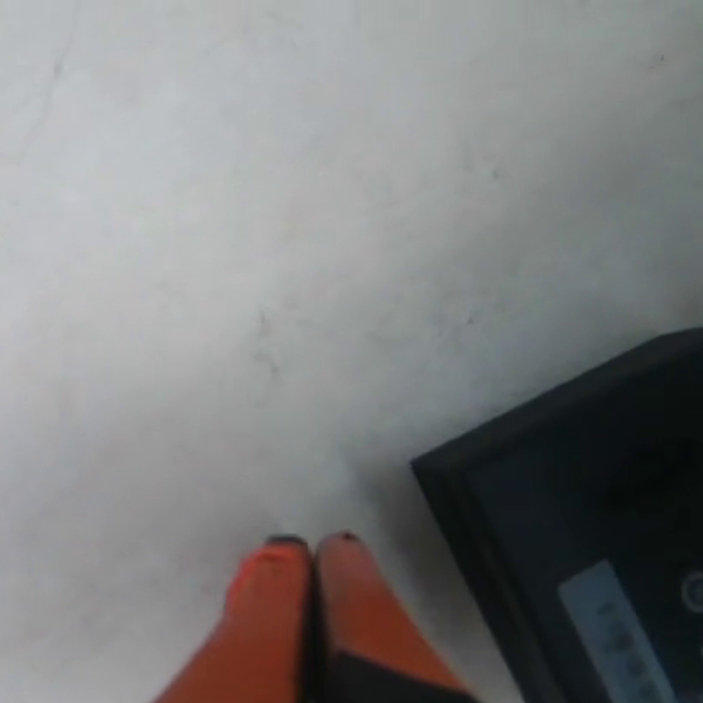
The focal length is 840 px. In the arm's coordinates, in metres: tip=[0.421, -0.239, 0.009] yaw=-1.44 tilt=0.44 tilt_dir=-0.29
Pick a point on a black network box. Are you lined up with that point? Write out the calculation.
Black network box: at (643, 529)
Spot straight below the gripper: (292, 567)
Offset right in the image ≈ 0.050 m
Offset up in the image ≈ 0.009 m
Image right, in the arm's axes = (cos(yaw), sin(yaw)) = (cos(-1.44), sin(-1.44)) = (0.130, -0.991)
Image up, in the arm's axes = (-sin(yaw), cos(yaw)) = (0.991, 0.130)
Move = offset right × image right + offset up × image up = 0.050 × (0.130, -0.991) + 0.009 × (0.991, 0.130) = (0.015, -0.048) m
New position = tip + move = (0.421, -0.239) + (0.015, -0.048) = (0.436, -0.287) m
Length of the move = √(0.015² + (-0.048)²) = 0.050 m
Lined up (within 0.02 m)? 0.050 ≥ 0.02, so no
